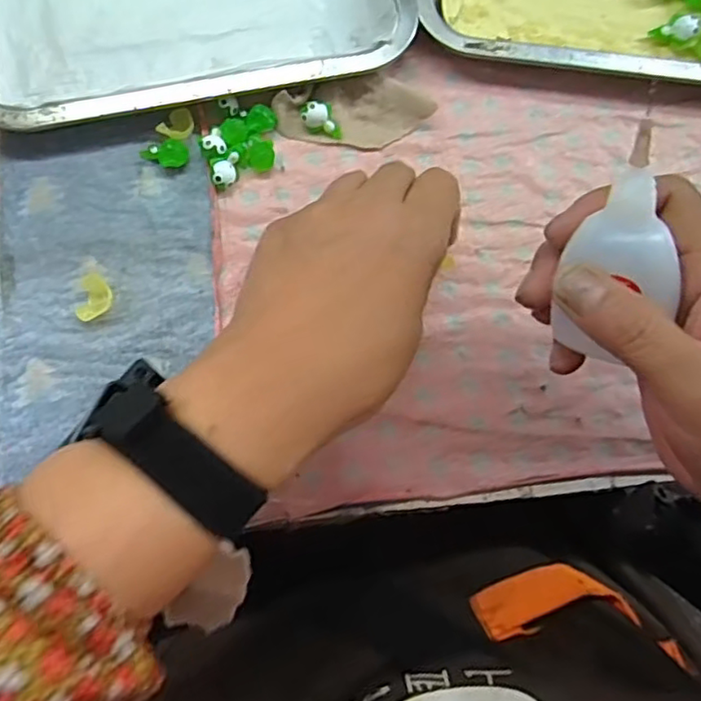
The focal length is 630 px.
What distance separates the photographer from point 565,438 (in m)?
0.360

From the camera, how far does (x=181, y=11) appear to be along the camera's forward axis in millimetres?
338

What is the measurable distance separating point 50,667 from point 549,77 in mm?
377

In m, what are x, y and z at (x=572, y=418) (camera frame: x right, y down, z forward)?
(0.116, 0.032, 0.357)

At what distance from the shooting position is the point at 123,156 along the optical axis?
0.333 meters

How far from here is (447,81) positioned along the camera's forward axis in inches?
14.33

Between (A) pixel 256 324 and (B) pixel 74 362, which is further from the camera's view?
(B) pixel 74 362

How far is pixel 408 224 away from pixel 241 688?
269 mm

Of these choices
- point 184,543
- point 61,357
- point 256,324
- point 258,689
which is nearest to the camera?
point 184,543

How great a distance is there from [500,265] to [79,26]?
0.283m

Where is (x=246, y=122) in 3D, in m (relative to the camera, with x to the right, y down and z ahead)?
(-0.059, -0.129, 0.332)

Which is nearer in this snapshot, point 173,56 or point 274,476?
point 274,476

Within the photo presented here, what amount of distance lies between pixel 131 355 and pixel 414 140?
201mm

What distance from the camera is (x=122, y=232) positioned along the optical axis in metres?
0.328

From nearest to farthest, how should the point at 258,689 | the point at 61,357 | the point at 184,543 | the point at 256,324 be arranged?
1. the point at 184,543
2. the point at 256,324
3. the point at 61,357
4. the point at 258,689

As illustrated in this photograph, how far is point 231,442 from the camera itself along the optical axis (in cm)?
22.3

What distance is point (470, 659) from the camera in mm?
340

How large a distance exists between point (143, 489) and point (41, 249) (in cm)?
17.8

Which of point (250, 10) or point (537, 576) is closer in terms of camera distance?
point (250, 10)

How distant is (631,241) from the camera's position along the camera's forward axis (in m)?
0.245

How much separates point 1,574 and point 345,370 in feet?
0.421

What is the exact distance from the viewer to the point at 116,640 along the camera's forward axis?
0.200 meters

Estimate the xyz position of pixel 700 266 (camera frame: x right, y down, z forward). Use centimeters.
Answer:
(13.1, -3.5, 24.9)
